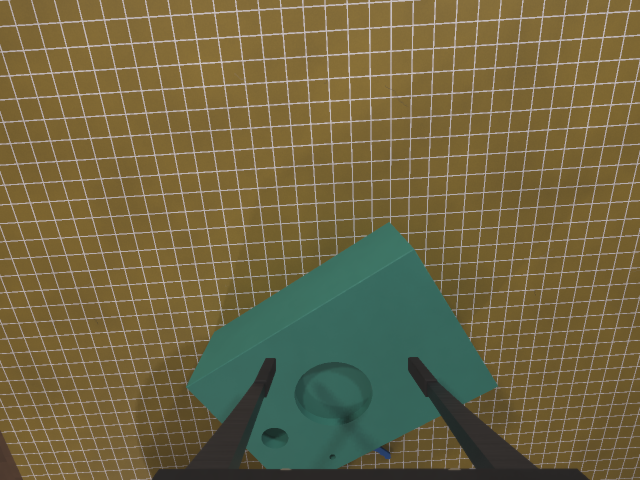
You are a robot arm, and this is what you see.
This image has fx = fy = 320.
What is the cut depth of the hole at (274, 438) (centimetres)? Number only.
0.8
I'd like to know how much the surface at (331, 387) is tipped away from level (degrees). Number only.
0
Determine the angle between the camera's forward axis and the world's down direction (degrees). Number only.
17
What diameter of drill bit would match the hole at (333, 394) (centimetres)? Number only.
4.6
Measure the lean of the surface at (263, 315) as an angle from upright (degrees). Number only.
0
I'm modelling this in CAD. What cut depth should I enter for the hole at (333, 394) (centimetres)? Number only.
0.5
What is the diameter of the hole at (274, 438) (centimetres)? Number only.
1.7
